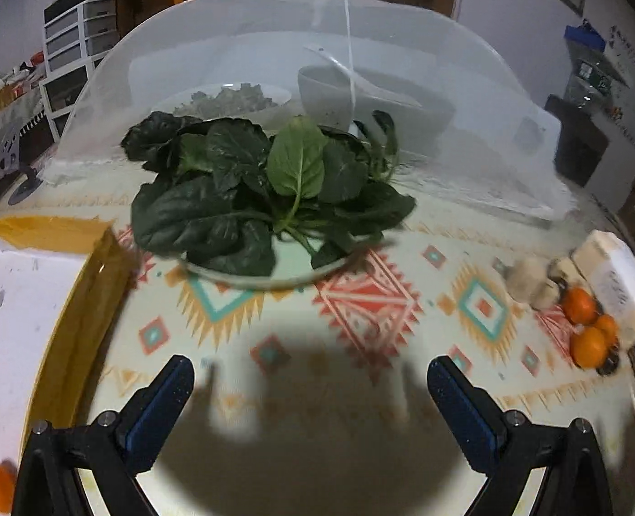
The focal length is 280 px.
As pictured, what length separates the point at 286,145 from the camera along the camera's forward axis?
15.3 centimetres

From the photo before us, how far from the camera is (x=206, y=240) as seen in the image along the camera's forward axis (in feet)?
0.457

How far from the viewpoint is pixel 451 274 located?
0.196 meters

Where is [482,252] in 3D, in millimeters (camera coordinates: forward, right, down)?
(219, 148, -7)

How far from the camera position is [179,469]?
93mm

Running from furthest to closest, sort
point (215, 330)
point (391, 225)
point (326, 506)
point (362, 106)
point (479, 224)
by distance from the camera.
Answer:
point (479, 224) > point (362, 106) > point (391, 225) > point (215, 330) > point (326, 506)

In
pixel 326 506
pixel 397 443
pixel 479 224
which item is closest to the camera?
pixel 326 506

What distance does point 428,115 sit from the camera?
0.225 meters

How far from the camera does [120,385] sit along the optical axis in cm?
11.4

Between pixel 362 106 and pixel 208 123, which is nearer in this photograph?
pixel 208 123

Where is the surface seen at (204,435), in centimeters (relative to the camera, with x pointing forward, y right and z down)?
(10.7, -5.5, 8.5)

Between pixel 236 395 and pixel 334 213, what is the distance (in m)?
0.109

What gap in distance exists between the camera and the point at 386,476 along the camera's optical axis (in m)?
0.102

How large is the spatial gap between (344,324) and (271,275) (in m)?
0.053

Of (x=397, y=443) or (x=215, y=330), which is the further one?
(x=215, y=330)

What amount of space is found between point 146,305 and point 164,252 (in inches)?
1.84

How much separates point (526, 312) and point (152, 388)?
0.252 metres

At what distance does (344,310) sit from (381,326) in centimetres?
2.4

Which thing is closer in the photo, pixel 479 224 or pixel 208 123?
pixel 208 123

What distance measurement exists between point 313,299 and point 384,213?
0.219 ft

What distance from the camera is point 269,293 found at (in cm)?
16.8

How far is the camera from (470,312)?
17.4cm

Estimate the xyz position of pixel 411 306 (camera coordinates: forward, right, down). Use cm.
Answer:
(17.3, 6.2, 3.1)
